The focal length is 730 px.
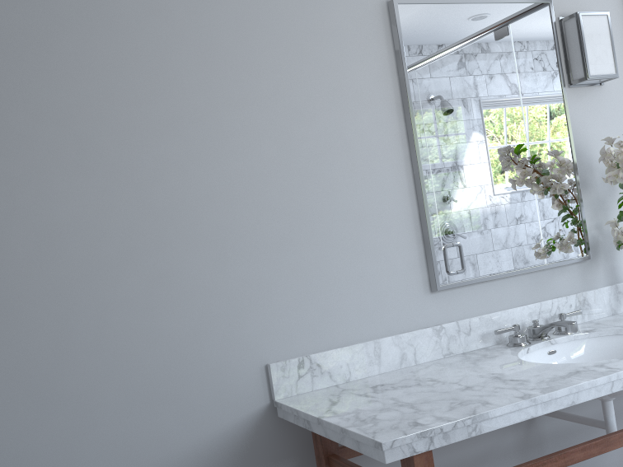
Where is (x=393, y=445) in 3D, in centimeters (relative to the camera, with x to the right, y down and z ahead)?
(18, 47, 162)

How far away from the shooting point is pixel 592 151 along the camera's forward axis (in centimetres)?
278

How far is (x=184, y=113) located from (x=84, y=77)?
11.5 inches

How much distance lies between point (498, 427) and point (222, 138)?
1.11m

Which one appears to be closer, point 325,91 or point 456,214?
point 325,91

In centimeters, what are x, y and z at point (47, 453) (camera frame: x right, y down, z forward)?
(-69, 58, 191)

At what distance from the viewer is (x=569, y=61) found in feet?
9.00

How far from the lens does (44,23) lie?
1.97 m

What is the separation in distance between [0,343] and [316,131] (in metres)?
1.10

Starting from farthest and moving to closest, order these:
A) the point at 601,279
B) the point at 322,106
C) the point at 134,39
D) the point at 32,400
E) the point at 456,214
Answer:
the point at 601,279, the point at 456,214, the point at 322,106, the point at 134,39, the point at 32,400

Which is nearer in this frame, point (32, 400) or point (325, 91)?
point (32, 400)

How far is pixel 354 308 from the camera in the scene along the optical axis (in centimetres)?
232

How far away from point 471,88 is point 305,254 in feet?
2.79

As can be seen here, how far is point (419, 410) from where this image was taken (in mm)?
1821

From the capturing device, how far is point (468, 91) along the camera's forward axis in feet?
8.28

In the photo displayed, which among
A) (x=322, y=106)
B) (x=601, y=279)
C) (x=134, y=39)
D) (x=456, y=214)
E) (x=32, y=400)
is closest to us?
(x=32, y=400)

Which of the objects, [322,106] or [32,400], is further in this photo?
[322,106]

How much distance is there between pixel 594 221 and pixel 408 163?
0.84 meters

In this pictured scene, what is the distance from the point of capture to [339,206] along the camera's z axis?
2315mm

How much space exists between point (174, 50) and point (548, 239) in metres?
1.46

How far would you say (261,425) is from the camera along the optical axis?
2160 millimetres

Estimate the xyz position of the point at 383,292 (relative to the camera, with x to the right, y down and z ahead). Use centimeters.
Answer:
(23, 19, 236)

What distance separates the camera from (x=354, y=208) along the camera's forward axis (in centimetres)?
234
